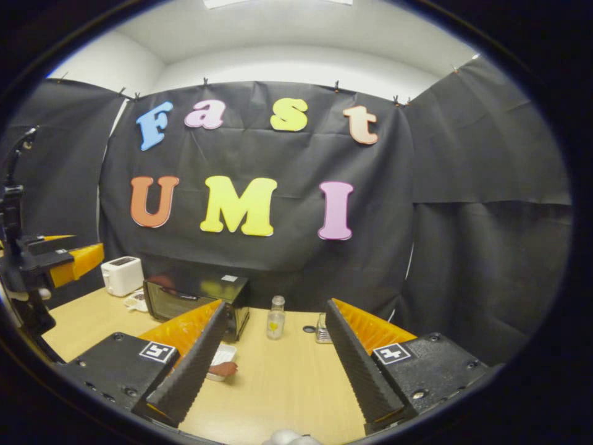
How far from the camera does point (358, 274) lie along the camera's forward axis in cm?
94.0

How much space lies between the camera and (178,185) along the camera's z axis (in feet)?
2.855

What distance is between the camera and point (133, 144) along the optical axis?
2.644ft

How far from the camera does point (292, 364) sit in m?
0.453

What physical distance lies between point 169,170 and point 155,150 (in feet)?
0.643

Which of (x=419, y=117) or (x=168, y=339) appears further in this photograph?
(x=419, y=117)

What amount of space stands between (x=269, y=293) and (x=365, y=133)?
3.555 ft

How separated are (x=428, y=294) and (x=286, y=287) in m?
0.710

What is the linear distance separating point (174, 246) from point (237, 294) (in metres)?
0.548

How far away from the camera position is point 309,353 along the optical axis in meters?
0.520

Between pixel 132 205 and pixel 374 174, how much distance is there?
133.6 centimetres

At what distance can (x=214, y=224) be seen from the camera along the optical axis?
90.3 cm

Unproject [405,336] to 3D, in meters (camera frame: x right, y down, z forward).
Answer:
(0.067, 0.074, 0.084)

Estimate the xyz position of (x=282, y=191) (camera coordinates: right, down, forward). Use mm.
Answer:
(-64, -169, 928)

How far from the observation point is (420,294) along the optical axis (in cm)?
77.5

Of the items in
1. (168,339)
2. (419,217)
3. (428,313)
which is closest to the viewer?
(168,339)

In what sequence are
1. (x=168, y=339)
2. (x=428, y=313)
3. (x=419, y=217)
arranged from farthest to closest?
1. (x=419, y=217)
2. (x=428, y=313)
3. (x=168, y=339)

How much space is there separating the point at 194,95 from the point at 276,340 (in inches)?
59.11

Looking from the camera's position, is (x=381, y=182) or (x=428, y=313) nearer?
(x=428, y=313)

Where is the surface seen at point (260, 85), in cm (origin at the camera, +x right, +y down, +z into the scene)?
(-18.0, -93.4, 89.8)

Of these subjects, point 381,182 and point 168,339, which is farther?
point 381,182

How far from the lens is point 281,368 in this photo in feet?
1.419

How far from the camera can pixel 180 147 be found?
86.1 cm
